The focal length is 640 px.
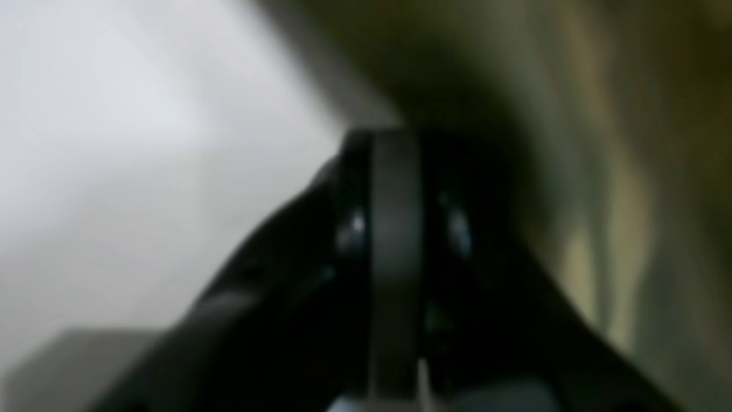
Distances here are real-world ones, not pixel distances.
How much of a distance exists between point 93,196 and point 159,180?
0.034 feet

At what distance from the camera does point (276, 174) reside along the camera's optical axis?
0.367 feet

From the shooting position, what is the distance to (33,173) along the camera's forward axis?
10.3 cm

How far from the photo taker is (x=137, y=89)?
0.345 ft

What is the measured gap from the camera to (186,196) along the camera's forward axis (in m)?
0.109

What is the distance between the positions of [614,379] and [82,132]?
0.087 metres

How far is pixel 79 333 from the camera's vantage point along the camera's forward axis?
0.107 meters

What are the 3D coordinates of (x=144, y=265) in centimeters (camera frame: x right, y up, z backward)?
(-3.7, -1.0, -10.8)

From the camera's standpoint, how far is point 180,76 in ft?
0.350

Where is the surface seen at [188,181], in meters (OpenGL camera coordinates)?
(-0.030, 0.004, -0.108)

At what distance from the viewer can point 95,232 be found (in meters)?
0.106

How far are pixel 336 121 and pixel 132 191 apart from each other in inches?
1.44

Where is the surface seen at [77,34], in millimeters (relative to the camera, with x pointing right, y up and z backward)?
(-46, 27, -102)

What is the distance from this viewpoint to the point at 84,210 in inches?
4.14

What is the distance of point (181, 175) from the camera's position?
0.108 meters
